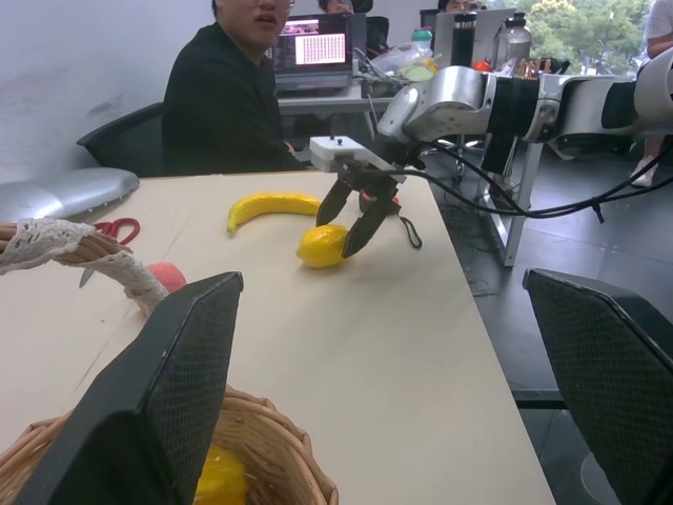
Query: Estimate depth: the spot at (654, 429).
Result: About 62 millimetres.
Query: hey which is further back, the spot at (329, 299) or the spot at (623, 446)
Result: The farther one is the spot at (329, 299).
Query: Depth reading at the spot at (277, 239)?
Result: 589 millimetres from the camera.
